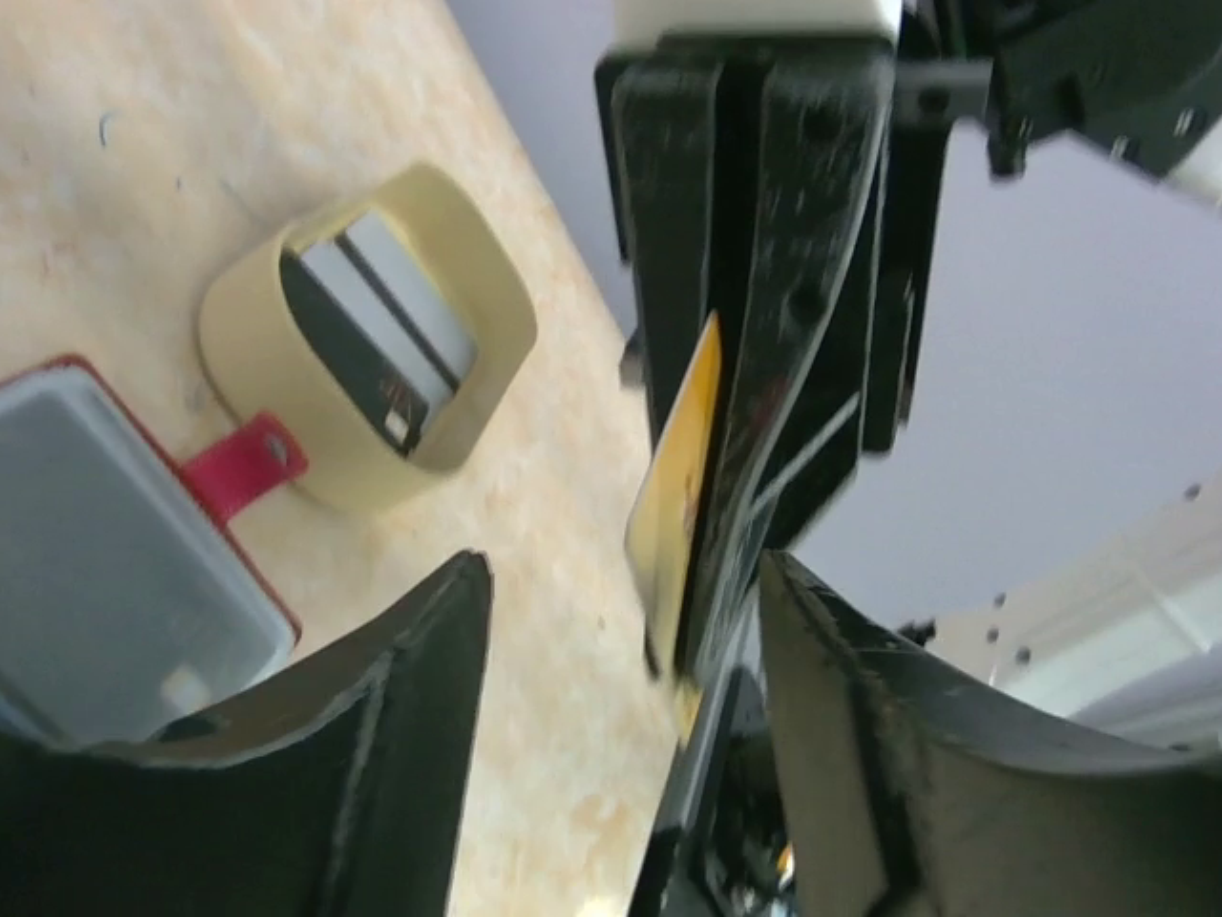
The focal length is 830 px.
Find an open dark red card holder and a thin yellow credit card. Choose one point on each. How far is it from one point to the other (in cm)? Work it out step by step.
Open dark red card holder: pixel (46, 545), depth ≈ 18.3 cm
Thin yellow credit card: pixel (674, 497), depth ≈ 16.7 cm
Offset across the image ≈ 14.0 cm
Depth offset = 18.3 - 16.7 = 1.6 cm
Total distance = √(offset across the image² + depth offset²) = √(14.0² + 1.6²) = 14.1 cm
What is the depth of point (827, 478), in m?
0.200
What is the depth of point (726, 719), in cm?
51.9
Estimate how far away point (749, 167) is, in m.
0.163
